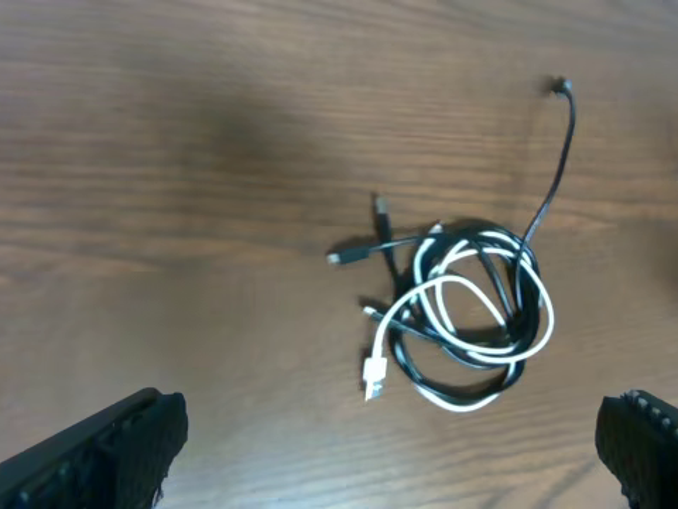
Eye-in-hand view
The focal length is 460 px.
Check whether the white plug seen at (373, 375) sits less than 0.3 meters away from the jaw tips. Yes.
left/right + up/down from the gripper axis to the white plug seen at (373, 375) Left by 0.013 meters; down by 0.131 meters.
